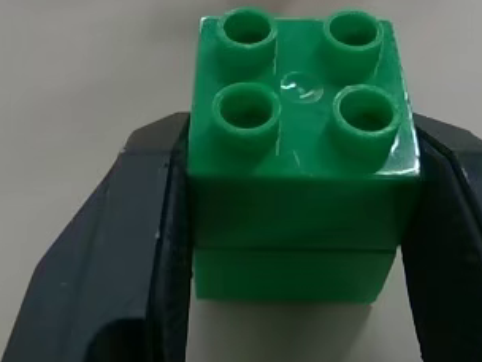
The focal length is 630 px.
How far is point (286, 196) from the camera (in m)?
0.083
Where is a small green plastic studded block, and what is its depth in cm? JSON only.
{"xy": [303, 143], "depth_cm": 8.4}
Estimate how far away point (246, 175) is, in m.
0.080
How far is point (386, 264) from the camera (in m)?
0.100
